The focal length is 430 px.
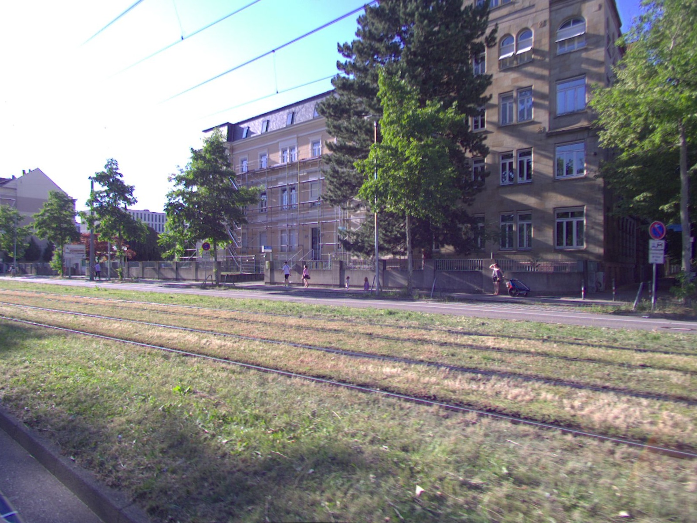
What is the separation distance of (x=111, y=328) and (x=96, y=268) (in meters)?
44.2

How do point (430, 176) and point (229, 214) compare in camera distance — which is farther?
point (229, 214)

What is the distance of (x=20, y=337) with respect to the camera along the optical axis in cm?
742

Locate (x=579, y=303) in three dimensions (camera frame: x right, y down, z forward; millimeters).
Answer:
(9719, 1739, 19128)

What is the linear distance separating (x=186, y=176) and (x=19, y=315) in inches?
832

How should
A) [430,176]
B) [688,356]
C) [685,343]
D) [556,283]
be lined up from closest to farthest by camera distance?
[688,356] → [685,343] → [430,176] → [556,283]

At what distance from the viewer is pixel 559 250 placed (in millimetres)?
29069

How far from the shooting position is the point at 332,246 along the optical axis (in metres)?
41.0

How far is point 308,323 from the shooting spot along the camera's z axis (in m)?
9.97

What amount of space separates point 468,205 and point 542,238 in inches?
246

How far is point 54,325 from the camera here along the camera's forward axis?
350 inches

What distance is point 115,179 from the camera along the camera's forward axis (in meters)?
39.6

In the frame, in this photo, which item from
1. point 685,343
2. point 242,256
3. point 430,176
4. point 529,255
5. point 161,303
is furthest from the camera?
point 242,256

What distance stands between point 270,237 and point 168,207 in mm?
18665

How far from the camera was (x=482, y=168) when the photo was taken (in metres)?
32.3

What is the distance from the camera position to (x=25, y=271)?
69.7 metres

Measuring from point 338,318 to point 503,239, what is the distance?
55.9 ft

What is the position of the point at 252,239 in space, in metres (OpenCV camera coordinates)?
(-10.71, -2.41, 47.90)

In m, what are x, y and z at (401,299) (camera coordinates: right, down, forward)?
(2.47, 1.73, 20.74)

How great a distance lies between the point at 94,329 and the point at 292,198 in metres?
41.5

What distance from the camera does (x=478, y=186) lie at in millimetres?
28260

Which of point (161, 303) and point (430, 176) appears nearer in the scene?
point (161, 303)

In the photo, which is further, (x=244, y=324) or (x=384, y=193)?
(x=384, y=193)
